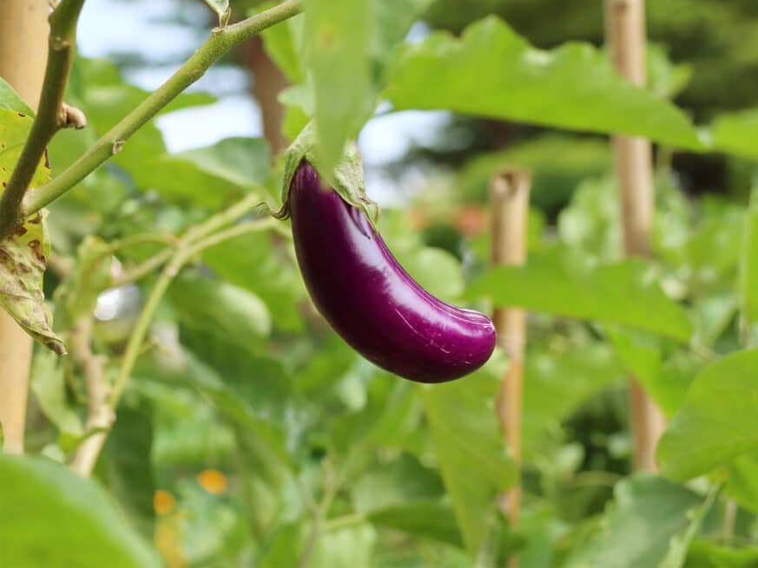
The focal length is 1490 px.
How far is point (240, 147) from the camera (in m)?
1.06
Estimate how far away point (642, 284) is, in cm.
118.9
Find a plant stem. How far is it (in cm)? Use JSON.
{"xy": [148, 109], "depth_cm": 63.7}
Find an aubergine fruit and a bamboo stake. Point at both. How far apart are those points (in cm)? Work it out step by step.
Aubergine fruit: pixel (379, 291), depth: about 66.8 cm
Bamboo stake: pixel (633, 186), depth: about 170.9 cm
Difference across the image: about 22.7 cm
Depth difference = 170.9 - 66.8 = 104.1 cm
Total distance = sqrt(difference across the image^2 + depth difference^2) = sqrt(22.7^2 + 104.1^2) = 106.5 cm
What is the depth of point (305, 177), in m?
0.69
